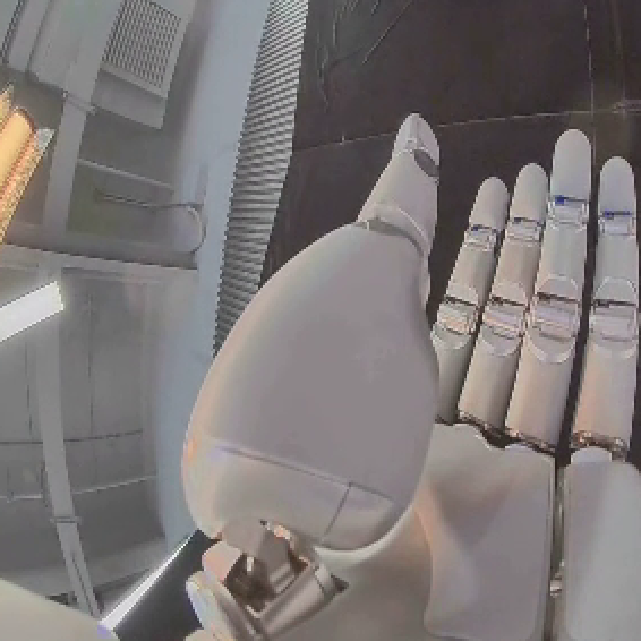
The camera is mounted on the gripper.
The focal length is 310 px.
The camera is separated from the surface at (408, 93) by 0.698 m.
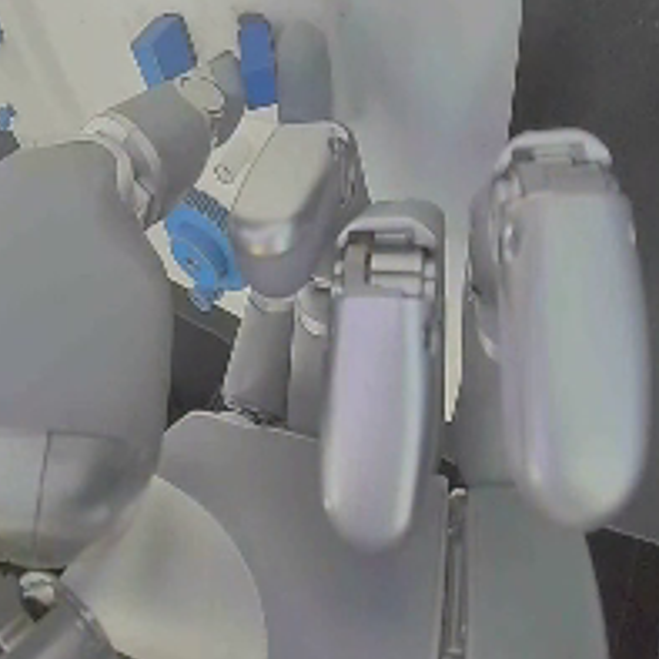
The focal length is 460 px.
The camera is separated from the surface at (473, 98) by 0.122 m.
